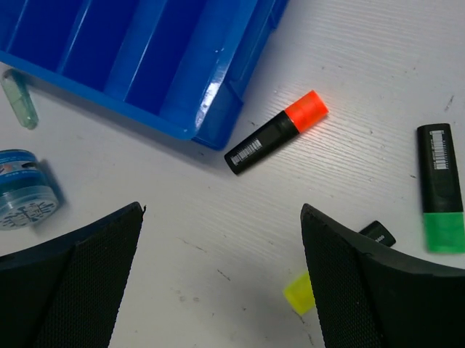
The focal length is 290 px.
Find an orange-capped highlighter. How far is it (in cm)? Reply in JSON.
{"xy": [309, 110], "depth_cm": 25.6}
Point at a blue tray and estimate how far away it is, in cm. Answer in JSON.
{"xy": [170, 64], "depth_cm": 29.5}
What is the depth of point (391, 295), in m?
0.065
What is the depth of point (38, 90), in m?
0.367
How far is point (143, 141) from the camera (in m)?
0.320
